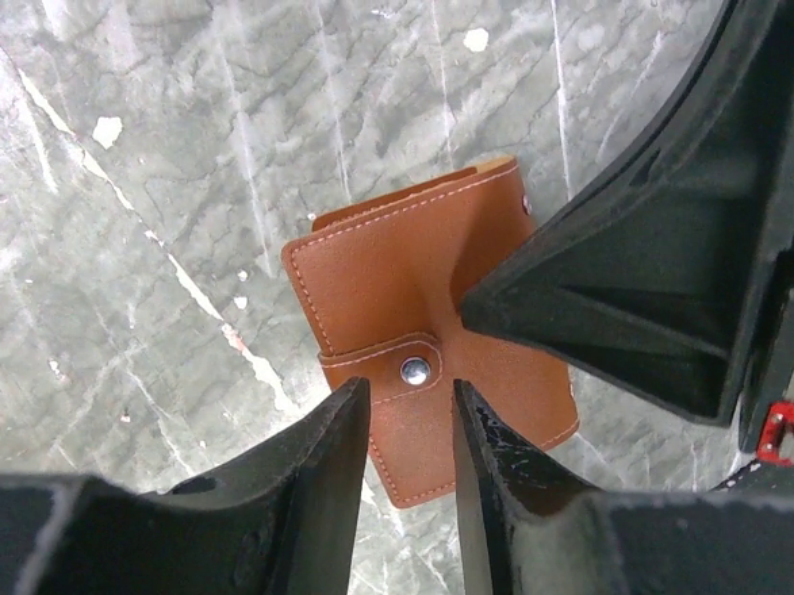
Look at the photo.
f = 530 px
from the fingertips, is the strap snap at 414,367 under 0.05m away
Yes
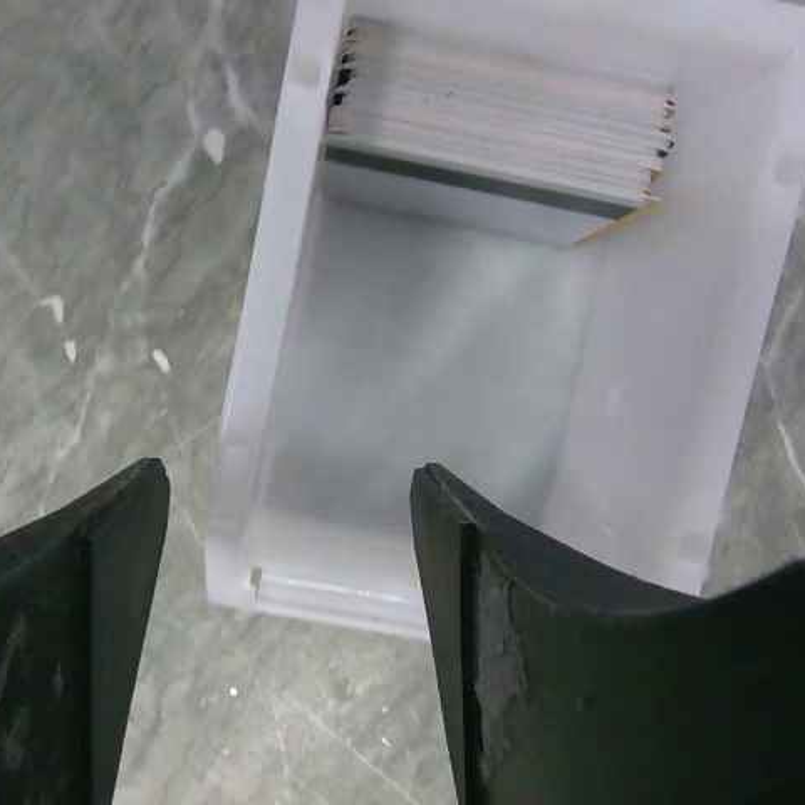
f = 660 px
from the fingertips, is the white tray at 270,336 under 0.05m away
Yes
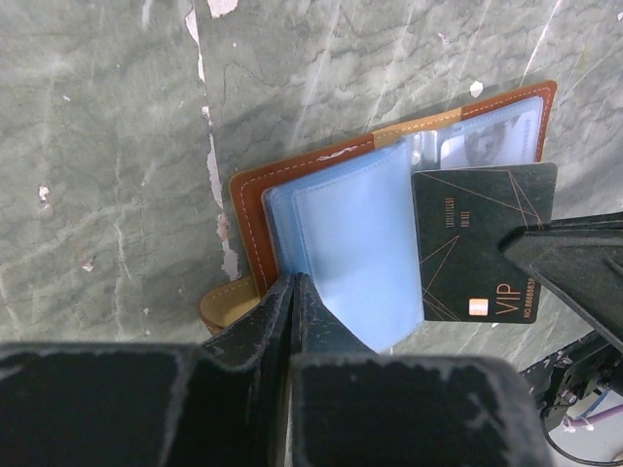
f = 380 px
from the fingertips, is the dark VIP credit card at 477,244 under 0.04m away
No
